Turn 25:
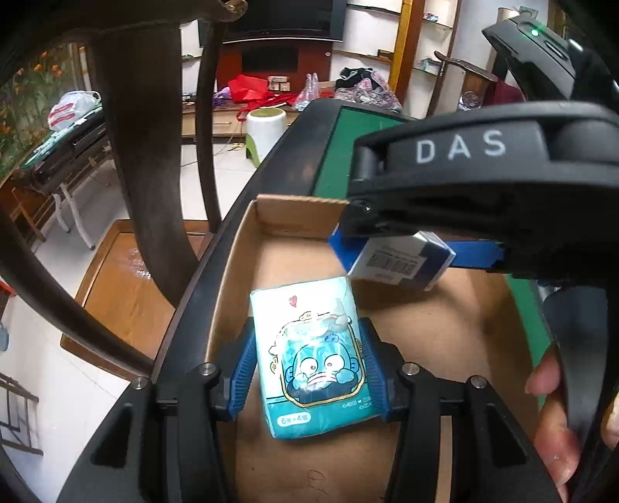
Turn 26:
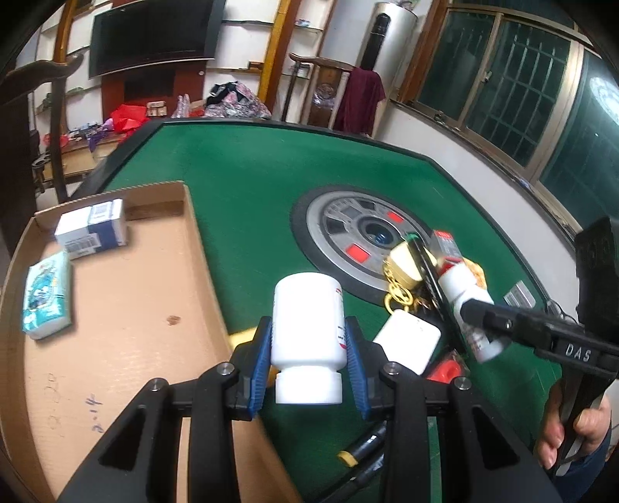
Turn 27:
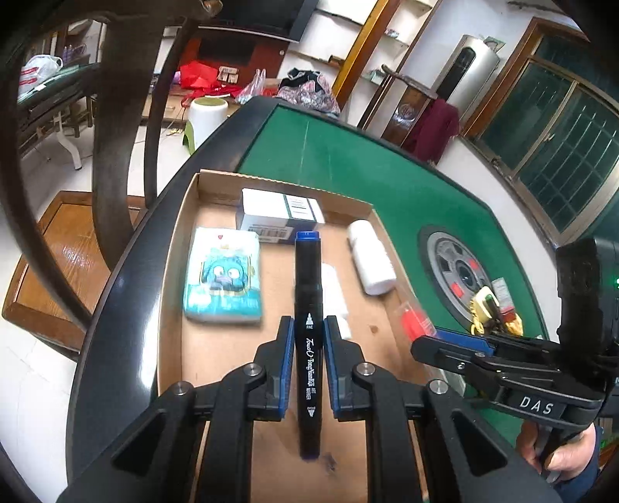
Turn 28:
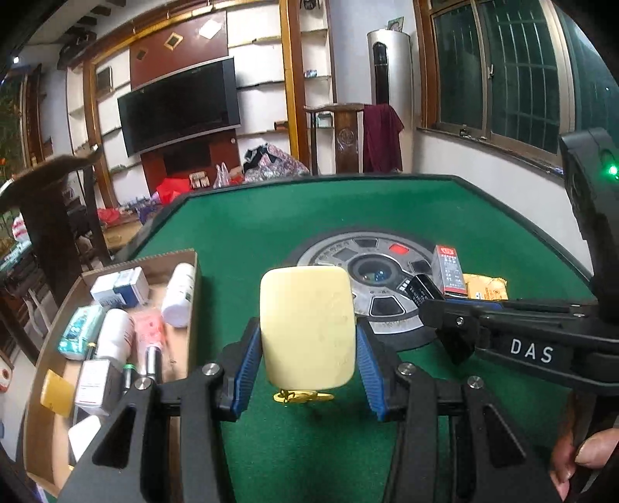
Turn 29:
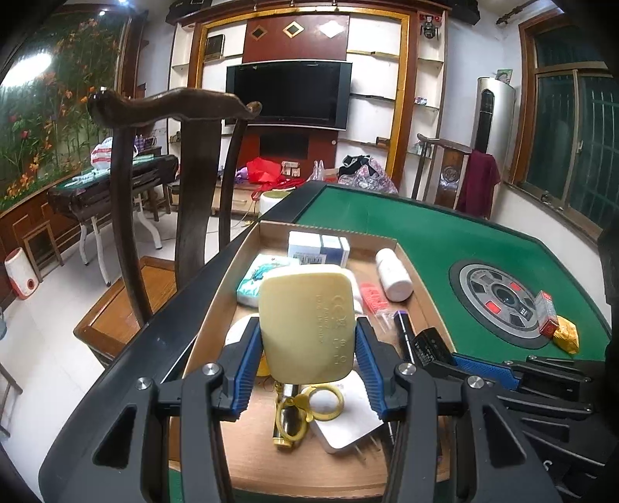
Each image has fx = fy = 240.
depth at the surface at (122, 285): 0.614 m
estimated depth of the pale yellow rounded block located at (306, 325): 0.106 m
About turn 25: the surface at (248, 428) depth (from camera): 0.105 m
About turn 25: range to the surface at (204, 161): 0.375 m
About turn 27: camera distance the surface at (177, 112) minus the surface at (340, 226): 1.112 m
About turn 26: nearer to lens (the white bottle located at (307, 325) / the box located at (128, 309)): the white bottle
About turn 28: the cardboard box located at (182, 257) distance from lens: 0.268 m
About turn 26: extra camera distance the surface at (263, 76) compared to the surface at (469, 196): 0.970 m
